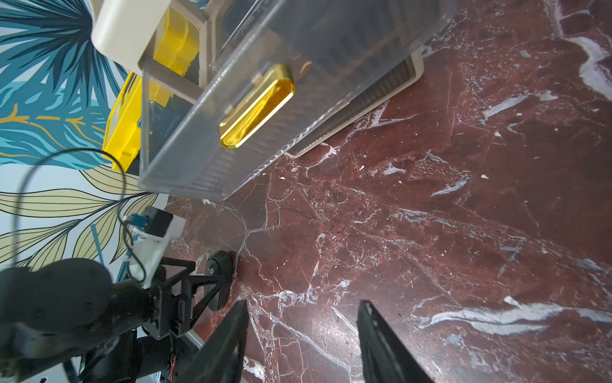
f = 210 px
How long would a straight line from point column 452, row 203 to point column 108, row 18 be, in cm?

Just about 32.4 centimeters.

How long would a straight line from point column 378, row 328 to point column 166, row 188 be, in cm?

Just about 14.4 centimeters.

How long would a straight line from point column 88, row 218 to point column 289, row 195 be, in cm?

Just about 60.5 centimeters.

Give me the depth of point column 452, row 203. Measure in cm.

21.7 centimeters or so.

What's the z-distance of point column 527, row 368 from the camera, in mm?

About 165 millimeters.

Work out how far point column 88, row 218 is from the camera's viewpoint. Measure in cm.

The depth is 58.2 centimeters.

